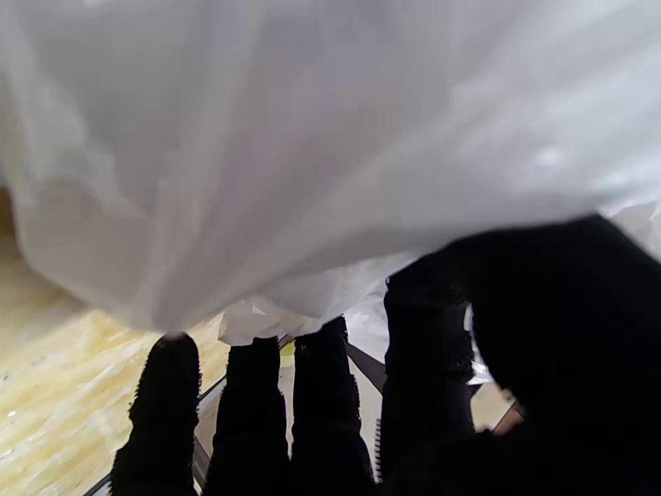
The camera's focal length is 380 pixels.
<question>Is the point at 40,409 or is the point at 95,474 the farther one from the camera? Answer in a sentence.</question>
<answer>My answer is the point at 95,474.</answer>
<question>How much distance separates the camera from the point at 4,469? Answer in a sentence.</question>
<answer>I'd say 7.4 inches.</answer>
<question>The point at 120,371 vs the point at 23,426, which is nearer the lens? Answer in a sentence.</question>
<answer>The point at 23,426 is closer to the camera.</answer>
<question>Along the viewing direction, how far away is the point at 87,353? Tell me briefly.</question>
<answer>Roughly 6.6 inches.</answer>
